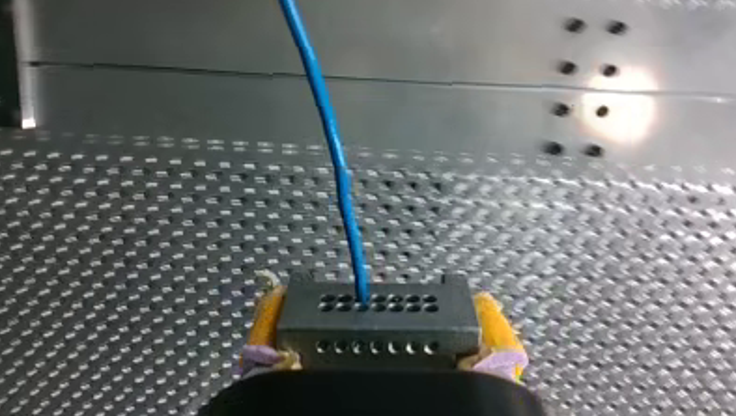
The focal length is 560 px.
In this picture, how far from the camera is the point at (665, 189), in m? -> 0.44 metres
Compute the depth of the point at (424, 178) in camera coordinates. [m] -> 0.45 metres
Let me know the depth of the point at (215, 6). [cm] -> 42 centimetres
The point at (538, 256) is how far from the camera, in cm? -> 46 centimetres
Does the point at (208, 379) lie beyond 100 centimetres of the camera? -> no
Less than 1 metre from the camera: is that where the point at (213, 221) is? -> yes
